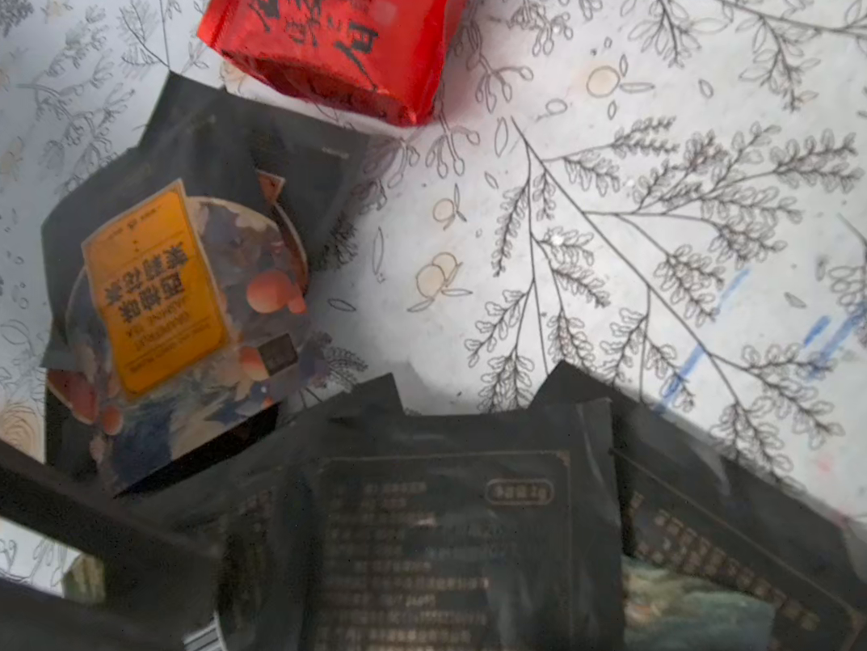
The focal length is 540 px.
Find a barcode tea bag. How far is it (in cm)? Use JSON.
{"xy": [442, 540], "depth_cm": 11.6}
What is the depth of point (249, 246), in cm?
15.4
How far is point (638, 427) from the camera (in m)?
0.121
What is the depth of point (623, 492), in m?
0.118
